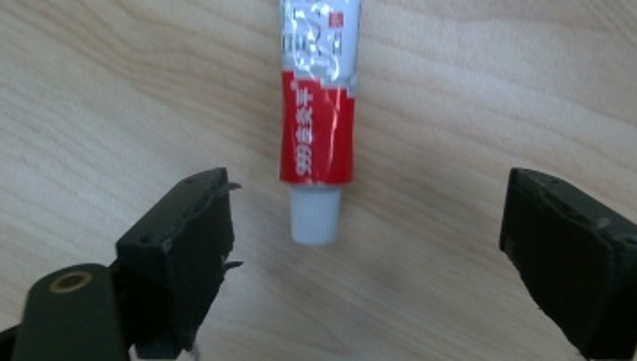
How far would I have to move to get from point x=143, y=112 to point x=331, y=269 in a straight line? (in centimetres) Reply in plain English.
Best guess: 7.7 centimeters.

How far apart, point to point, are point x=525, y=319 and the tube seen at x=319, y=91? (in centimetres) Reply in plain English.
About 10.9 centimeters apart.

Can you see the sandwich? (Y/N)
N

